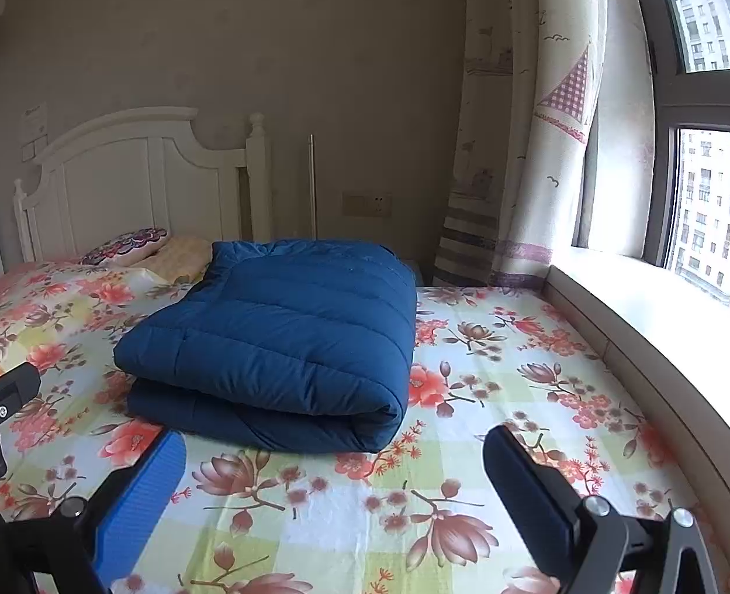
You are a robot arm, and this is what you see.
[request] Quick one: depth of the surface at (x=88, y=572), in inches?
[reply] 1.5
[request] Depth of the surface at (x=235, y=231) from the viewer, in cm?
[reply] 129.9
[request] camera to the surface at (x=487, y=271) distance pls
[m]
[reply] 0.923
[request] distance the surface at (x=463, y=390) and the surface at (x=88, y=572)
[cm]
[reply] 42.8
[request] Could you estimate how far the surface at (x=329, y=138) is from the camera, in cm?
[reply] 118.9
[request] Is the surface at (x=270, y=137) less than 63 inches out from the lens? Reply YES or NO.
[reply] YES.
